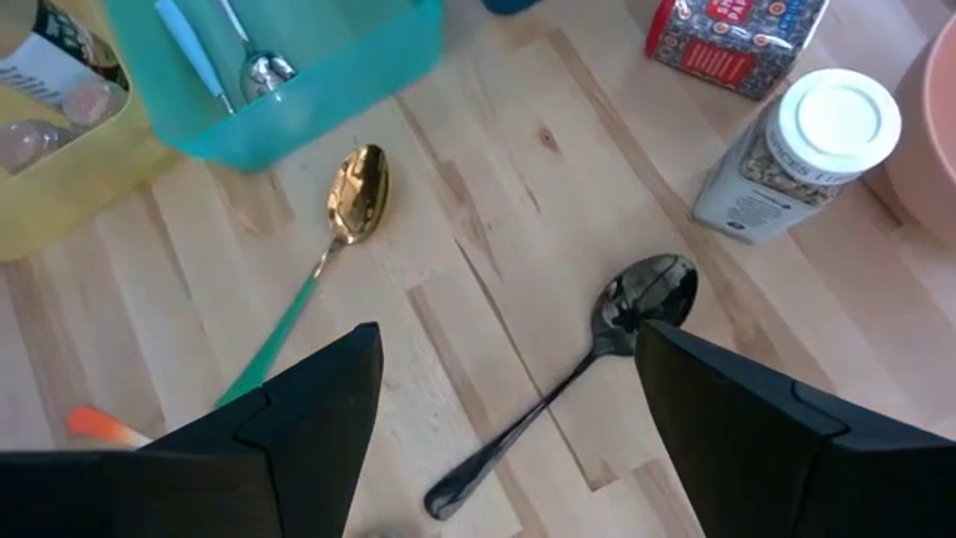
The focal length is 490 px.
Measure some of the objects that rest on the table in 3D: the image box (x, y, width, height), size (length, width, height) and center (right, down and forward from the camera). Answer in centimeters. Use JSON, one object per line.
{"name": "spice jar", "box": [695, 69, 206, 173], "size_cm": [4.7, 4.6, 10.7], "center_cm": [14.5, -4.7, 24.2]}

